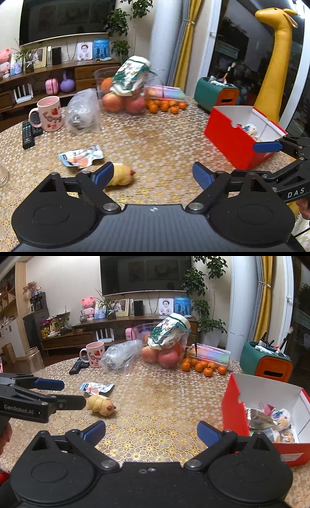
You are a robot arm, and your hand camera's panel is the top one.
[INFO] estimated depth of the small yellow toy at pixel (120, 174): 269 mm
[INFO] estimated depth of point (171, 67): 1645 mm
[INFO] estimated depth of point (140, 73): 500 mm
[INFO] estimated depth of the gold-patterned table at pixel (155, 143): 426 mm
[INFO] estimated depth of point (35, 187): 231 mm
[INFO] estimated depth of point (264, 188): 66 mm
